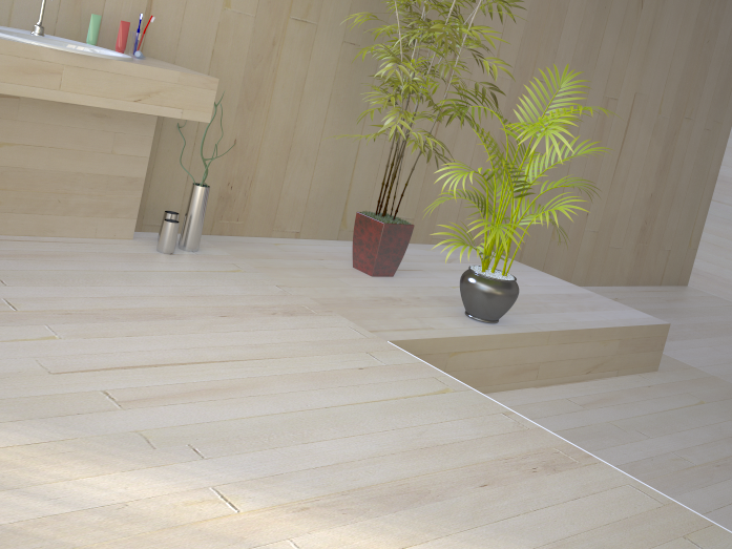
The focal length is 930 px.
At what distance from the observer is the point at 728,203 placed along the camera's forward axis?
24.6 feet

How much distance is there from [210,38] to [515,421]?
222 cm

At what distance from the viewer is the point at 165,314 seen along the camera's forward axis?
316 centimetres

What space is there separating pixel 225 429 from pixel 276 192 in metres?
2.35

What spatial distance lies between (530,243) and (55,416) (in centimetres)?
432

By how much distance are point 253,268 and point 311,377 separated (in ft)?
3.98

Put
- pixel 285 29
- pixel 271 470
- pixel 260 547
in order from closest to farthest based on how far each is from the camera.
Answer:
1. pixel 260 547
2. pixel 271 470
3. pixel 285 29

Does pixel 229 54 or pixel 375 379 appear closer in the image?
pixel 375 379

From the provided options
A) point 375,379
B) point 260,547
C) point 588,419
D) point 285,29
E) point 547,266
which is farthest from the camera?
point 547,266

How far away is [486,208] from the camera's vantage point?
3914 mm

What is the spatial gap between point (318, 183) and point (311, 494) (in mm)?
2771

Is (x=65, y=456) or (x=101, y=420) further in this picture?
(x=101, y=420)

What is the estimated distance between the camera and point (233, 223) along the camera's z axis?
450cm

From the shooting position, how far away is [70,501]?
192cm

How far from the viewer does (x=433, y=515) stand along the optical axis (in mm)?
2210

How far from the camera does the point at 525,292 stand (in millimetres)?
4789

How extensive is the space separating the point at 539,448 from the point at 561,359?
5.10 feet

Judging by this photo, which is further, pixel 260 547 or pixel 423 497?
pixel 423 497

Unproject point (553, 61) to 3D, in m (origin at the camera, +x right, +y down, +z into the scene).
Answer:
(1.18, -1.33, 5.71)

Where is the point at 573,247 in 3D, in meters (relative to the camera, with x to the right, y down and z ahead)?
(1.45, -0.19, 6.48)

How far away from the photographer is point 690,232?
7534 millimetres

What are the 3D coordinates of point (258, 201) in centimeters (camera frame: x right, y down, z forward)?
(-53, -36, 456)

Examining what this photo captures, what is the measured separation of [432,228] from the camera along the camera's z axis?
17.9ft
